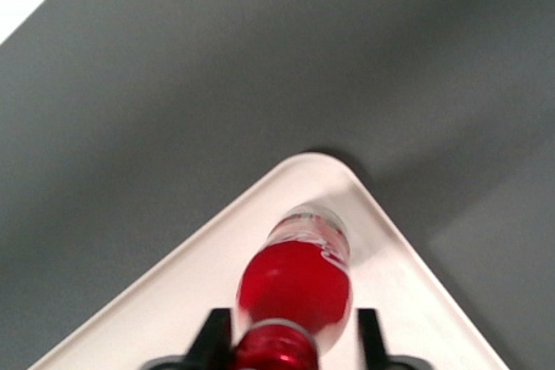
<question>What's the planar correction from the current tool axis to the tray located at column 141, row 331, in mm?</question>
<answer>111 to the left / 76 down</answer>
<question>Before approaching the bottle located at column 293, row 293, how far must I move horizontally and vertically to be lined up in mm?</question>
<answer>2 to the right / 9 up</answer>
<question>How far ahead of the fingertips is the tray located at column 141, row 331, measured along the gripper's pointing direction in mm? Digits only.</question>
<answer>155</answer>
